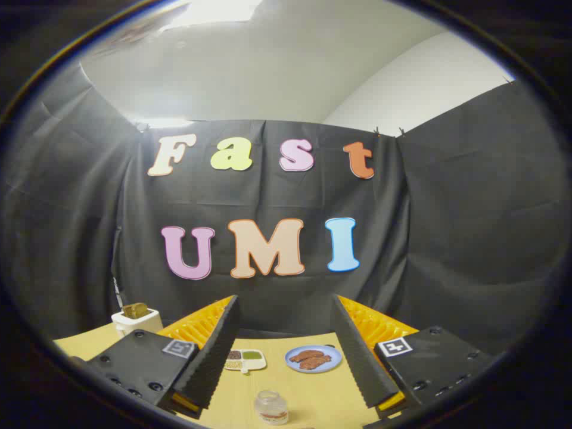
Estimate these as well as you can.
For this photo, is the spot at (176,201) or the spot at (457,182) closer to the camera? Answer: The spot at (457,182)
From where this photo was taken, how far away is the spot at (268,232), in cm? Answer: 96.2 centimeters
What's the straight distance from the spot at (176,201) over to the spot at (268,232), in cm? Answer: 58.5 centimeters
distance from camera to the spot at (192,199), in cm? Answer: 100.9 centimeters
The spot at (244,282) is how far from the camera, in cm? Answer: 88.4 centimeters
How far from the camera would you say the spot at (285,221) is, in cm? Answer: 97.5 centimeters
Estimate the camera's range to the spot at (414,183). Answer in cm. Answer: 97.1 centimeters
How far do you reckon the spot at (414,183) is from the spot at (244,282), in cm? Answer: 113.8 centimeters
